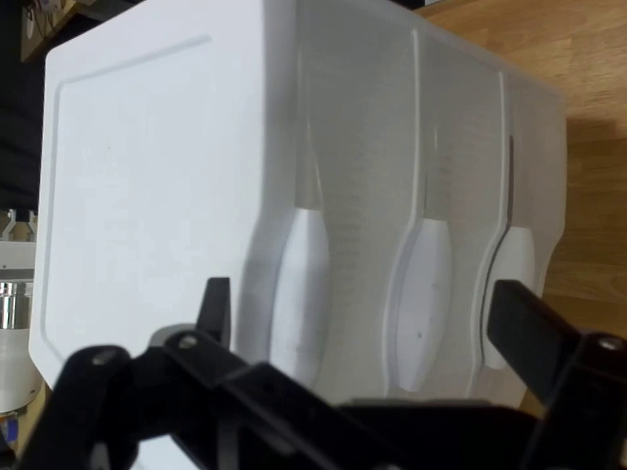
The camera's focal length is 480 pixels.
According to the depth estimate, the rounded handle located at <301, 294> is 180 millimeters from the camera.
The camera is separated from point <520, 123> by 292 millimeters.
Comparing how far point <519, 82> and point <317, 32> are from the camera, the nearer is point <317, 32>.
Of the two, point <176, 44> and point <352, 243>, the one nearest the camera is point <352, 243>.
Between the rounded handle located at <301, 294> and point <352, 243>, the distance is 36 millimeters.
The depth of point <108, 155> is 304 millimeters.
